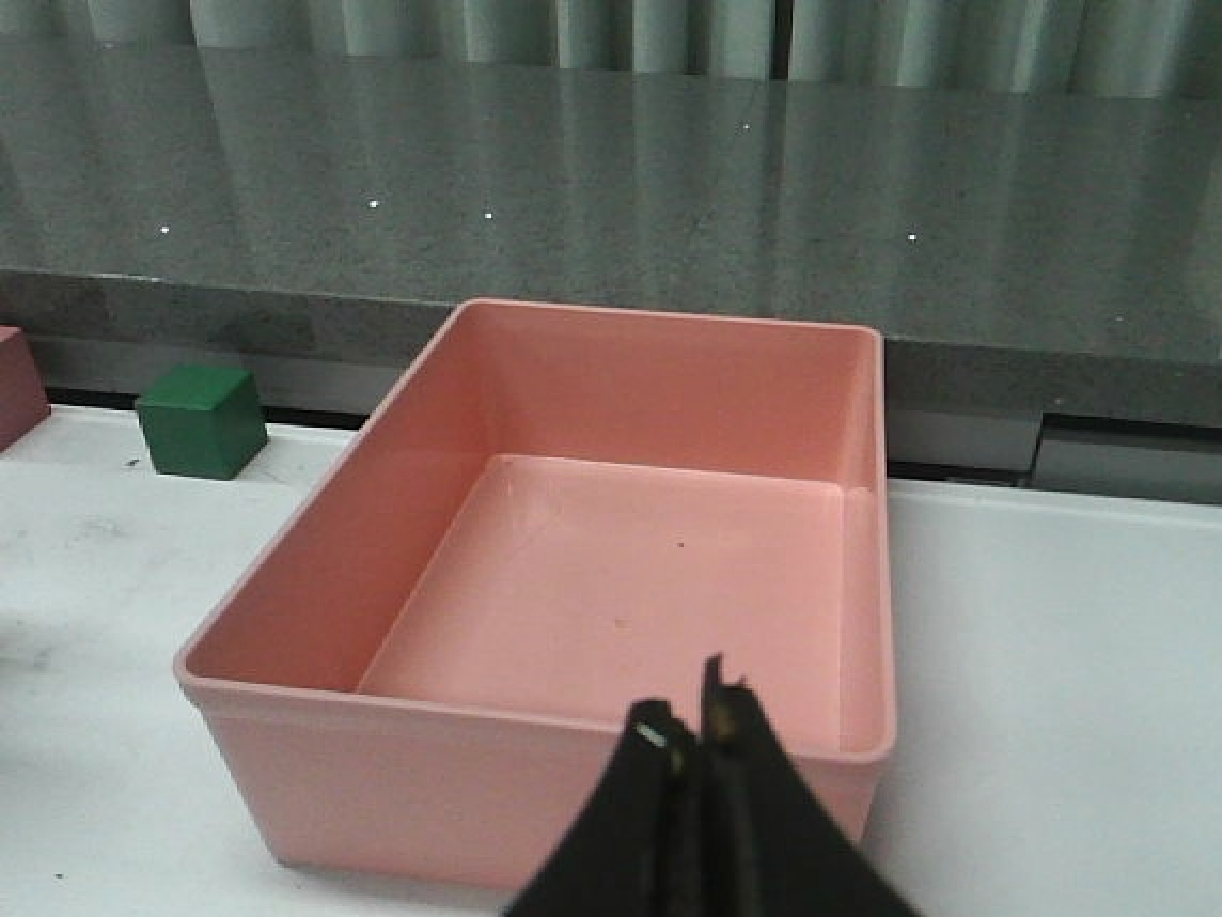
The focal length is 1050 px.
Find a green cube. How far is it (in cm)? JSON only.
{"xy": [201, 417], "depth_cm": 60.2}
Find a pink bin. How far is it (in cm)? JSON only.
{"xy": [590, 501], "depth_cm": 60.4}
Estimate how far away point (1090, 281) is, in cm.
66.7
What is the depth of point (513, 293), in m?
0.631
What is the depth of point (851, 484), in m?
0.595
